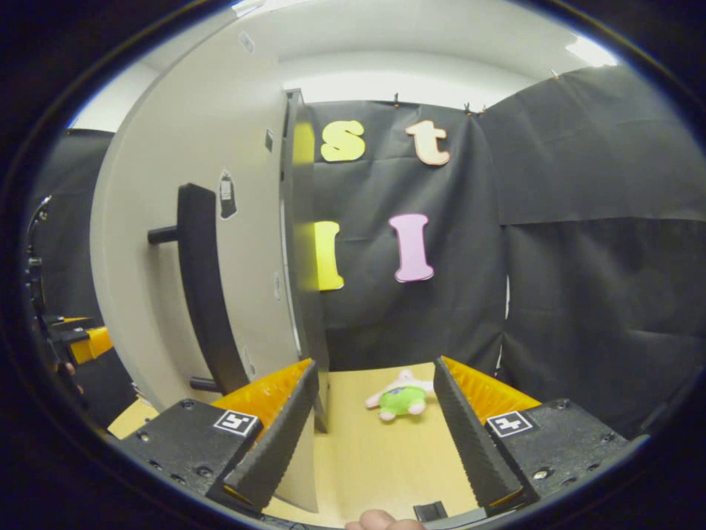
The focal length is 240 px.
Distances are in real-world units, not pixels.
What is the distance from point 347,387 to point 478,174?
2.978ft

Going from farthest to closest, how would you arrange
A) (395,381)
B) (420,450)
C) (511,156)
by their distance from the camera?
(511,156) → (395,381) → (420,450)

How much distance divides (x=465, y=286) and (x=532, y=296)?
24.3 centimetres

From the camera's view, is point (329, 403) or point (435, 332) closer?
point (329, 403)

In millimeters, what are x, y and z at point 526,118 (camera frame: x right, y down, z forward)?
(568, -580, 492)

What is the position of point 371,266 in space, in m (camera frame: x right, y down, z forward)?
(0.056, 0.004, 0.735)

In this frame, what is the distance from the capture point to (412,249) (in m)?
0.726

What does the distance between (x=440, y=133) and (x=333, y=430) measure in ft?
3.623

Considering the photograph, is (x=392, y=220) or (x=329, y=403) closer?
(x=329, y=403)

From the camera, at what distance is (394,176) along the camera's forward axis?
28.90 inches

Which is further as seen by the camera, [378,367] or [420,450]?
[378,367]

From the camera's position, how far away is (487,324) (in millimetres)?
724

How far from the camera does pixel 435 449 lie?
32.9 cm

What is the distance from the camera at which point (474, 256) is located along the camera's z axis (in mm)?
722

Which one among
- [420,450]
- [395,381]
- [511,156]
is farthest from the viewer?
[511,156]

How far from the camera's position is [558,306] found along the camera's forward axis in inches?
20.40

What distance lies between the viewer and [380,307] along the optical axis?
73.6cm

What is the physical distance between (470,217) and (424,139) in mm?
364

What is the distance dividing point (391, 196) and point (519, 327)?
2.237 ft

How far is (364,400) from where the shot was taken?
1.745 ft

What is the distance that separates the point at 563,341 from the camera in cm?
48.9

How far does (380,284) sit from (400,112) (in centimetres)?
74.4

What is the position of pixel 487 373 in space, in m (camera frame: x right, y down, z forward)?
(0.514, 0.480, 0.730)
